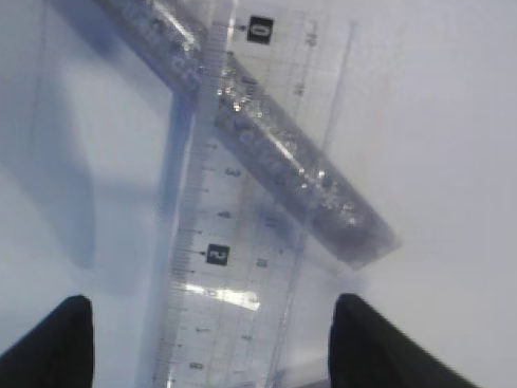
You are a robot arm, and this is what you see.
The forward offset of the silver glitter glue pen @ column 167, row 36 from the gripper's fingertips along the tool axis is 13 mm.
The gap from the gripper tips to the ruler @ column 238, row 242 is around 22 mm.
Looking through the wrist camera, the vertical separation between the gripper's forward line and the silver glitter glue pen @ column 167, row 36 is 64 mm up.
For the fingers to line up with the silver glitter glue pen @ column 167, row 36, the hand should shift 10 mm to the left.
